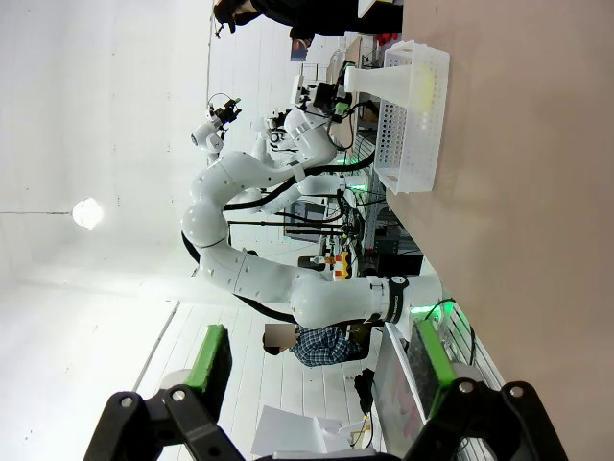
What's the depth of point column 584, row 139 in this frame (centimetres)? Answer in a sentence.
The z-distance from the camera to point column 584, row 139 is 24 centimetres.
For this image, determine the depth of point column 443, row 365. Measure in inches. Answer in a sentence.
Point column 443, row 365 sits 4 inches from the camera.
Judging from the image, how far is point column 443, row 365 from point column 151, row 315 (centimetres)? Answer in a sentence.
Measured point to point, point column 443, row 365 and point column 151, row 315 are 374 centimetres apart.
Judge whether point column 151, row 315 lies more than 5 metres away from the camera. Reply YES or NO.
NO.
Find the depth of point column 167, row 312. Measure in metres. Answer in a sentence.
From the viewpoint of this photo, point column 167, row 312 is 3.42 metres away.
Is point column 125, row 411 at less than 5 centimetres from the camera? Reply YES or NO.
NO.
